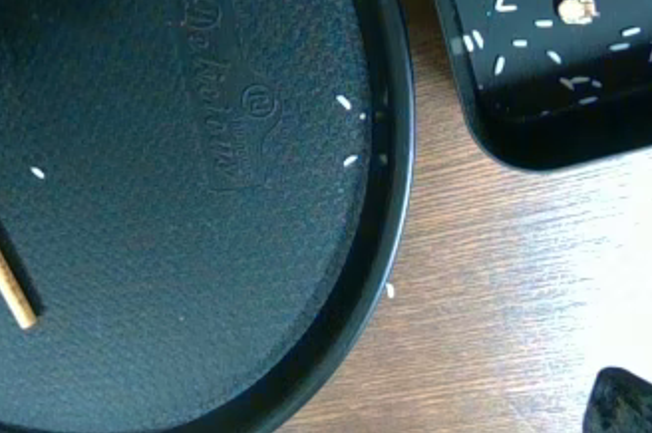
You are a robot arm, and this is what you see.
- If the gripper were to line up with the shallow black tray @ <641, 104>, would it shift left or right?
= right
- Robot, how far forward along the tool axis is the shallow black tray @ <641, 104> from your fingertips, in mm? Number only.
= 151
